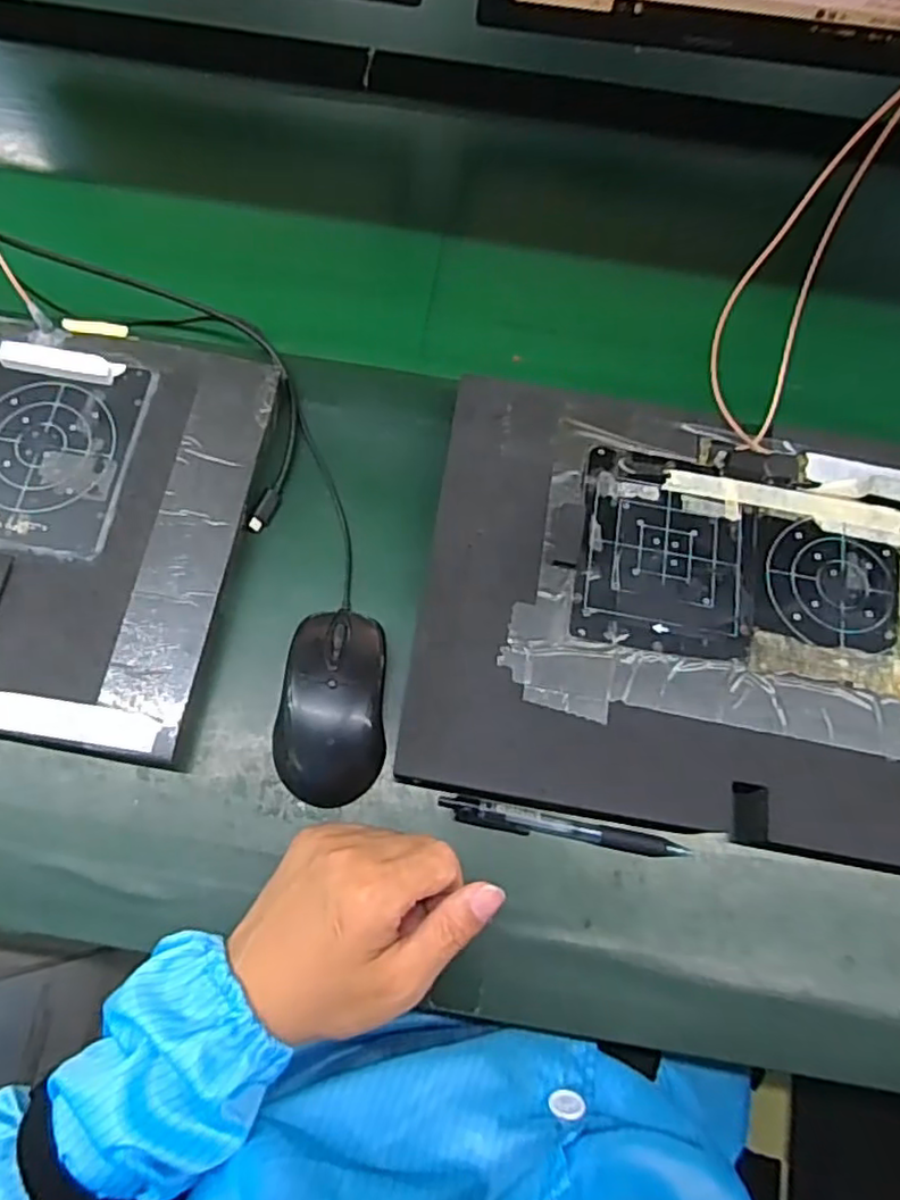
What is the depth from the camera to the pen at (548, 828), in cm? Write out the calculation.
Edges: (443, 809), (690, 851)
Physical size across the line of sight ≈ 14.4 cm
Size in pixels = √((690 - 443)² + (851 - 809)²) = 251 px
Focal length ≈ 710 px
Depth = focal length · physical size / size in pixels = 710 · 14.4 / 251 = 40.7 cm
